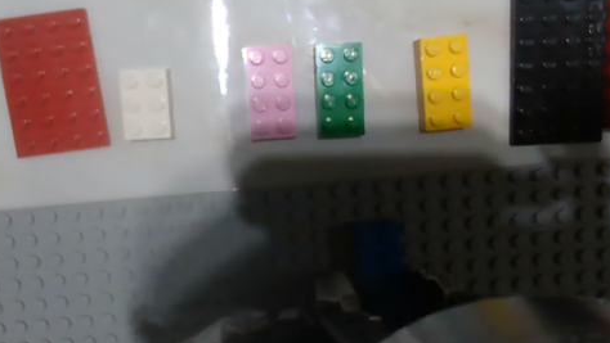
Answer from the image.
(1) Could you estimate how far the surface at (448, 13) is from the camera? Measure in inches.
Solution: Estimated at 8.1 inches.
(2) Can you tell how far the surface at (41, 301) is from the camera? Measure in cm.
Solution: It's about 20.7 centimeters away.
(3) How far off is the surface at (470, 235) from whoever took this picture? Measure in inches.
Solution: That's 8.5 inches.
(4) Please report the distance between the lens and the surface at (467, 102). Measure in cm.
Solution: Its depth is about 20.2 centimeters.
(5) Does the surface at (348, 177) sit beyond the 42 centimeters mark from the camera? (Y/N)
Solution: N
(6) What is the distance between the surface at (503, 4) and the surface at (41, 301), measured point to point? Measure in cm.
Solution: Somewhere around 19.4 centimeters.
